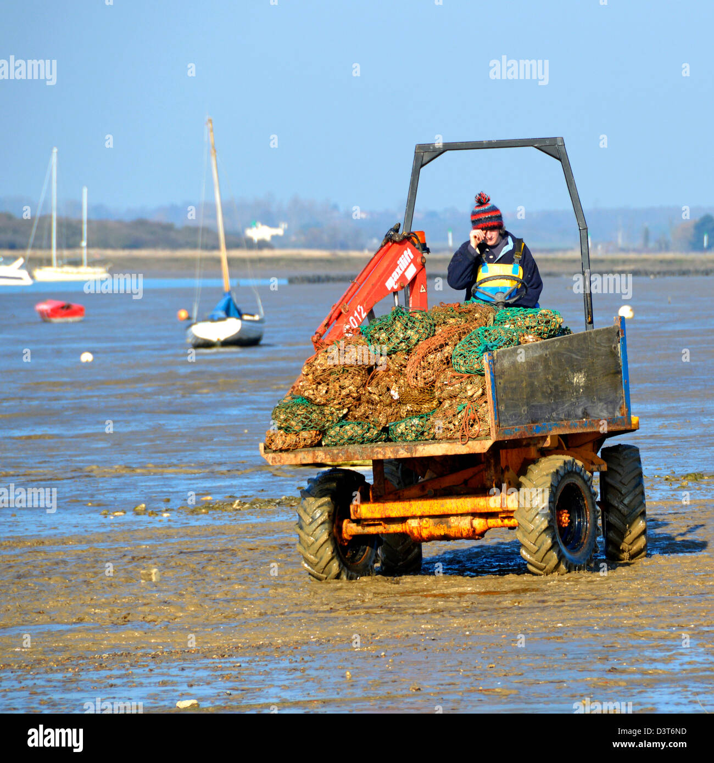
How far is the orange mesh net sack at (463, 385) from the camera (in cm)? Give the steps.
Edge pixels: (435, 385), (485, 384)
Actual size ≈ 35.4 cm
Apparent size = √((485 - 435)² + (385 - 384)²) = 50 px
Focal length ≈ 2660 px
Distance from the camera = focal length × actual size / apparent size = 2660 × 35.4 / 50 = 1883.3 cm
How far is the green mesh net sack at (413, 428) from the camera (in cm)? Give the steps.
Edge pixels: (388, 429), (431, 425)
Actual size ≈ 30.0 cm
Apparent size = √((431 - 388)² + (429 - 425)²) = 43 px
Distance from the camera = focal length × actual size / apparent size = 2660 × 30.0 / 43 = 1855.8 cm
